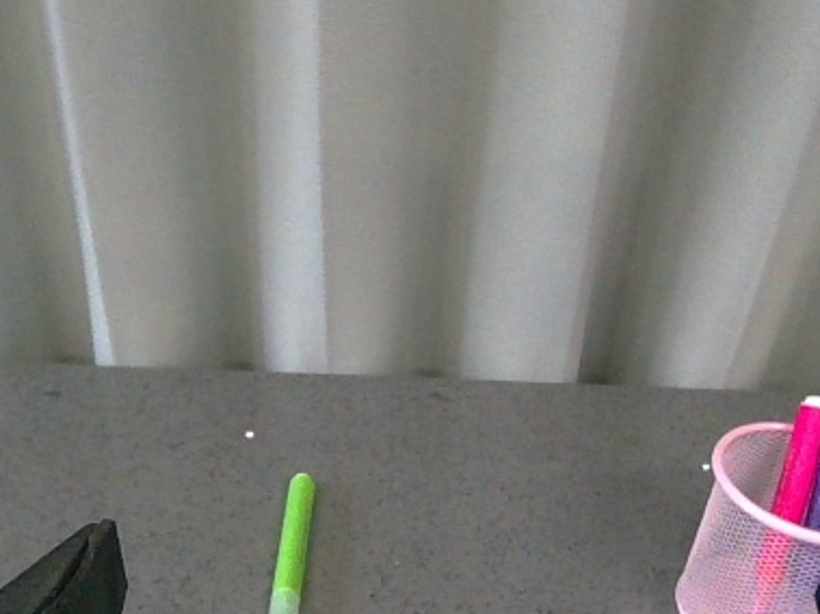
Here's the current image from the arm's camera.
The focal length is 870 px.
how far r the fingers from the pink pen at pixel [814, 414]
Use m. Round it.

Around 0.31 m.

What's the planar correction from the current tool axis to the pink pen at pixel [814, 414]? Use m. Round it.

Right 0.17 m and down 0.13 m.

